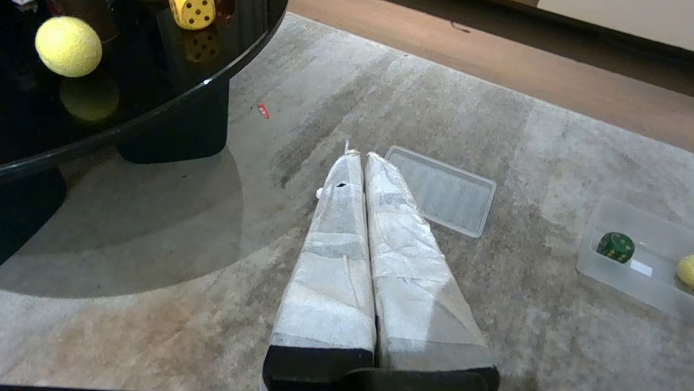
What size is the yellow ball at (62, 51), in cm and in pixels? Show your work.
Real size ≈ 6.4 cm
Edge pixels: (47, 67), (89, 25)
Size in the image = √((89 − 47)² + (67 − 25)²) = 59 px
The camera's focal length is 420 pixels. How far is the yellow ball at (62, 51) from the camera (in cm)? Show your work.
Distance from the camera = focal length × real size ÷ size in the image = 420 × 6.4 ÷ 59 = 45.6 cm
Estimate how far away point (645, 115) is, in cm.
123.9
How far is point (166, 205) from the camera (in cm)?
92.4
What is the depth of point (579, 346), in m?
0.760
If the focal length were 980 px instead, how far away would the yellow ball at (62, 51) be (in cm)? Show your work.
Distance from the camera = focal length × real size ÷ size in the image = 980 × 6.4 ÷ 59 = 106.3 cm
